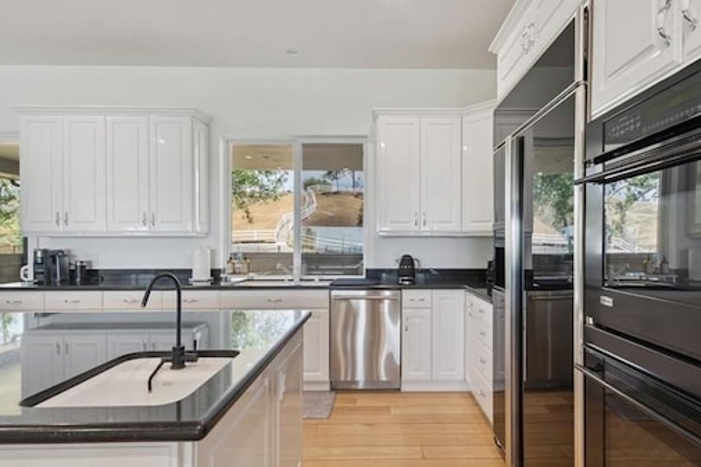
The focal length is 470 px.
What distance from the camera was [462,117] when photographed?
4106mm

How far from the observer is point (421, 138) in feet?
13.6

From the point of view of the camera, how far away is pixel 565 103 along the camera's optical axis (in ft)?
5.58

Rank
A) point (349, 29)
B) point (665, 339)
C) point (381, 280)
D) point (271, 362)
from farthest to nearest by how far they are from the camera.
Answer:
1. point (381, 280)
2. point (349, 29)
3. point (271, 362)
4. point (665, 339)

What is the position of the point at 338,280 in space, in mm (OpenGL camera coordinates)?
(-113, -450, -4487)

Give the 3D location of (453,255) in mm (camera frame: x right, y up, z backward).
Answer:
(1005, -213, -4503)

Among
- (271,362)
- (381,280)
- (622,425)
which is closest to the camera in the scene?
(622,425)

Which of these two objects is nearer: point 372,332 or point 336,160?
point 372,332

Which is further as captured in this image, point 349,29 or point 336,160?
point 336,160

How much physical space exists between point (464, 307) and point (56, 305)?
3.42 meters

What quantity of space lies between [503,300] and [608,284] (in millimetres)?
1154

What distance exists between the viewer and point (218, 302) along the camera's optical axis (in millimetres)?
3981

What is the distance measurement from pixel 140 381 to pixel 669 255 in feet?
4.91

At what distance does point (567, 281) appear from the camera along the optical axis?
1.69m

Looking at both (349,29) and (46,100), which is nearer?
(349,29)

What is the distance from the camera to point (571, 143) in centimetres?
165

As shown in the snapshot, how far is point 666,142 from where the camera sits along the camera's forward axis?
3.55ft

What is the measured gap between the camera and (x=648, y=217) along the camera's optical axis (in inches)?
45.8

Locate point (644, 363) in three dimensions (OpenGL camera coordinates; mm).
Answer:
(770, -340, -1173)

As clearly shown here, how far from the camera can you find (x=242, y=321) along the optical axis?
6.98 ft

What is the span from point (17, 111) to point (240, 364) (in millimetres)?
4156

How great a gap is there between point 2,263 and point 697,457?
19.1ft

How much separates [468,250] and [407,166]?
3.45 ft
